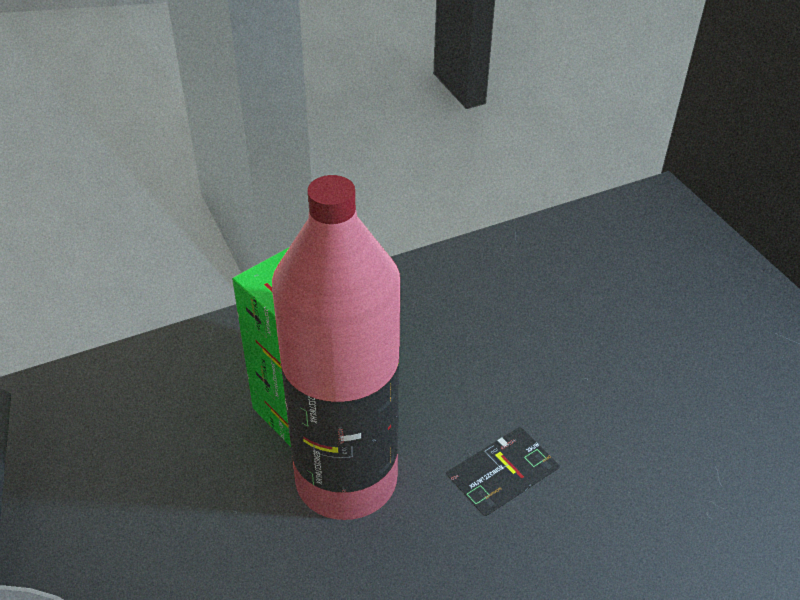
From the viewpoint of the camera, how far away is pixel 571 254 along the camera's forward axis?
39.67 inches

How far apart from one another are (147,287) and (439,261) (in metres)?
1.477

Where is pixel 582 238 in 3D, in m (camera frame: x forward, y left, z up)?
(1.027, -0.201, 0.068)

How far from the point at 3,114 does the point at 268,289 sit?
2454 millimetres

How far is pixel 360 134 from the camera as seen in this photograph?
2.788 metres

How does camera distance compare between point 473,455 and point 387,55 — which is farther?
point 387,55

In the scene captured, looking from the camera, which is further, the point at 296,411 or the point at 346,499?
the point at 346,499

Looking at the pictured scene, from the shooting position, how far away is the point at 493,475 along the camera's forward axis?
0.803 m

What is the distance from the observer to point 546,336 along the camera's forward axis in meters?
0.921

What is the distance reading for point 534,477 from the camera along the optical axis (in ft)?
2.631

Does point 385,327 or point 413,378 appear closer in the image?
point 385,327

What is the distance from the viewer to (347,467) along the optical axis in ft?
2.360

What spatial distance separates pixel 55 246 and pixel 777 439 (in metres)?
2.025

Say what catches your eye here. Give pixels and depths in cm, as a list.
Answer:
- card [502,471]: 80.6 cm

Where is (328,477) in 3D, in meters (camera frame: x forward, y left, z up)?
(0.730, 0.056, -0.139)

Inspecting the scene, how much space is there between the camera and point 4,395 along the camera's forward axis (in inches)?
30.34

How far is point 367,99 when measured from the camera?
2923 mm

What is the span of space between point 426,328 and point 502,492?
201 mm
